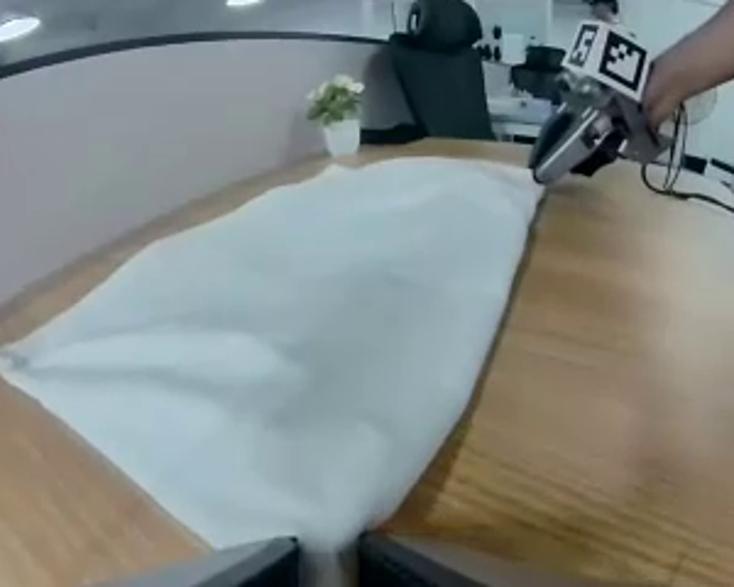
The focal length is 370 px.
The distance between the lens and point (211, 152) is 21.9 in.
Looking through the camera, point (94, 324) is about 8.8 in away.
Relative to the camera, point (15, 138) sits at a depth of 11.8 in.
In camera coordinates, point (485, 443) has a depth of 5.6 in.
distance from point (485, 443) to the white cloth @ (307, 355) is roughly 3.4 in
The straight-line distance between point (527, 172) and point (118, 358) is 18.4 in.
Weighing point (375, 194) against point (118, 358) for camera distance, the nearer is point (118, 358).
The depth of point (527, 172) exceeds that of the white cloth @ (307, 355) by 11.0 in.
